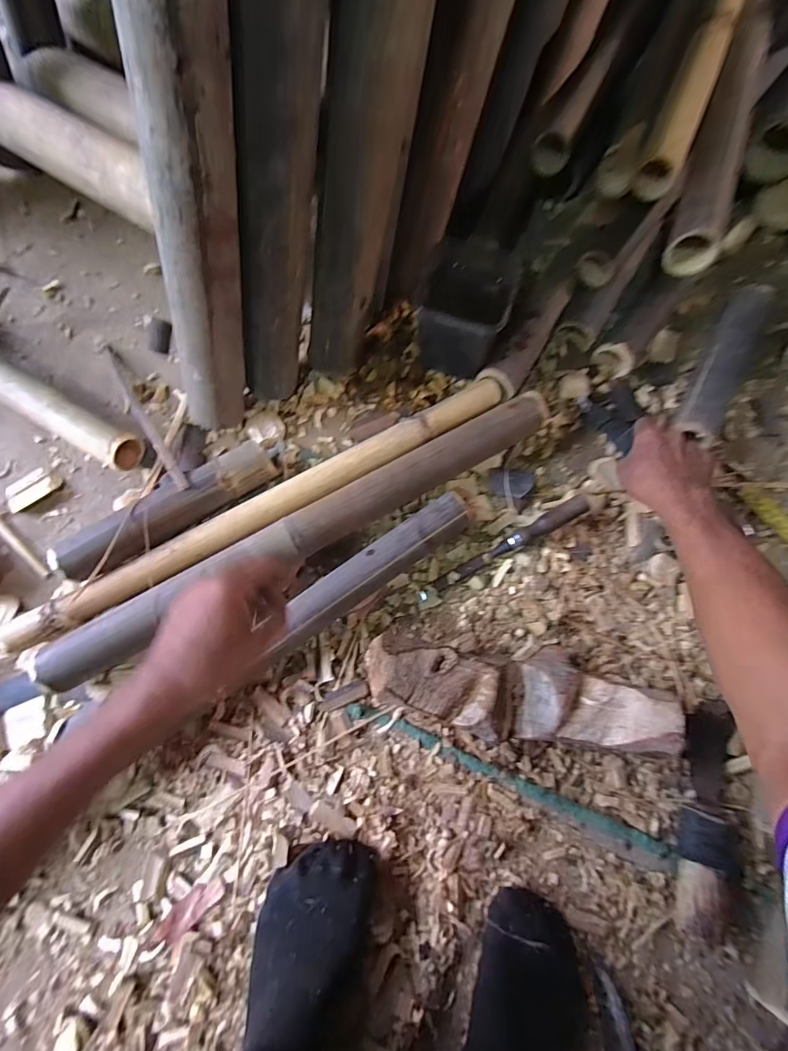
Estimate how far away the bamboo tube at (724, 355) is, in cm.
56.4
